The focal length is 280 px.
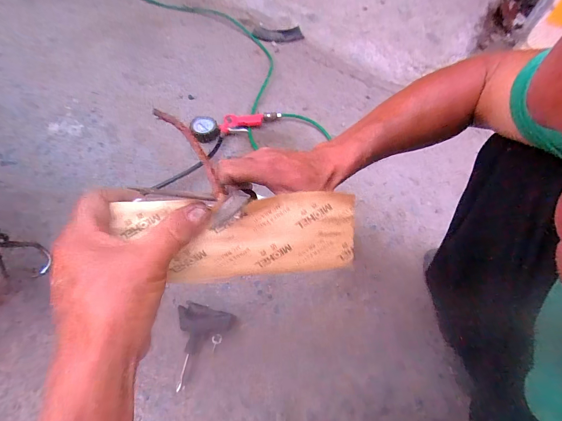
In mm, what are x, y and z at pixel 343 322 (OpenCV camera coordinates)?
(133, 240, 599)

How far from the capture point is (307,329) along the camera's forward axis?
1.920 feet

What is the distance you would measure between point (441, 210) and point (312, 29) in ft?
2.42

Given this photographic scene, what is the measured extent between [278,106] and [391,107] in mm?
553

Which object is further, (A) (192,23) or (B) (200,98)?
(A) (192,23)

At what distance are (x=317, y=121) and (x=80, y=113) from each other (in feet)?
2.17

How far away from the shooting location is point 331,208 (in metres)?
0.23

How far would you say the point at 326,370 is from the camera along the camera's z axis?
55.3 cm

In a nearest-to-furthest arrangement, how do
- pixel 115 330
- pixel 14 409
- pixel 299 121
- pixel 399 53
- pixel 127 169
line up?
pixel 115 330 → pixel 14 409 → pixel 127 169 → pixel 299 121 → pixel 399 53

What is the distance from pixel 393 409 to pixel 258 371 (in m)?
0.26

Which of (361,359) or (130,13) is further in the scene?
(130,13)

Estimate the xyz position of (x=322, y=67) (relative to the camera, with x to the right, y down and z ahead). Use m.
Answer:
(0.131, -0.455, 0.896)

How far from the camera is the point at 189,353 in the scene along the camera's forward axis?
0.52 m

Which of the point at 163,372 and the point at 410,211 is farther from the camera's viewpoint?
the point at 410,211

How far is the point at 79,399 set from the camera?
0.506 feet

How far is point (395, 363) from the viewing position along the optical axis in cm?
56.6

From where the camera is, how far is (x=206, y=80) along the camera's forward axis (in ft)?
2.87

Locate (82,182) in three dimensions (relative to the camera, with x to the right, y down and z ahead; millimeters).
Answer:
(-476, -67, 674)

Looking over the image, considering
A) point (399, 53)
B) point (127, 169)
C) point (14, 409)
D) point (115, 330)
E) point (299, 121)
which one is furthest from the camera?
point (399, 53)

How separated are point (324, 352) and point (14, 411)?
0.56m

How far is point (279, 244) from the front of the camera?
0.23m

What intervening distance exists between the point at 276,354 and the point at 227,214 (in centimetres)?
43.9

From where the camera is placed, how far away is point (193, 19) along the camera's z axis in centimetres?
100.2
